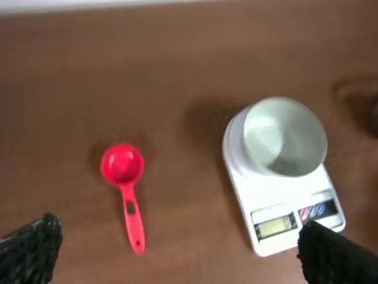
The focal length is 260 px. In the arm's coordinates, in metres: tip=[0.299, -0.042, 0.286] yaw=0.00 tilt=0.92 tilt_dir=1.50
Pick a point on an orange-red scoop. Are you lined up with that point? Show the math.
Orange-red scoop: at (124, 170)
Spot straight below the gripper: (164, 259)
Gap right in the picture ≈ -0.066 m
Gap up in the picture ≈ 0.120 m
Picture right, in the arm's axes = (cos(yaw), sin(yaw)) = (cos(0.00), sin(0.00)) = (1.000, 0.000)
Picture up, in the arm's axes = (-sin(yaw), cos(yaw)) = (0.000, 1.000)
Move = gap right × picture right + gap up × picture up = -0.066 × (1.000, 0.000) + 0.120 × (0.000, 1.000) = (-0.066, 0.120) m
New position = tip + move = (0.299, -0.042) + (-0.066, 0.120) = (0.233, 0.078) m
Length of the move = √((-0.066)² + 0.120²) = 0.137 m
Lined up (within 0.02 m)? 0.137 ≥ 0.02, so no
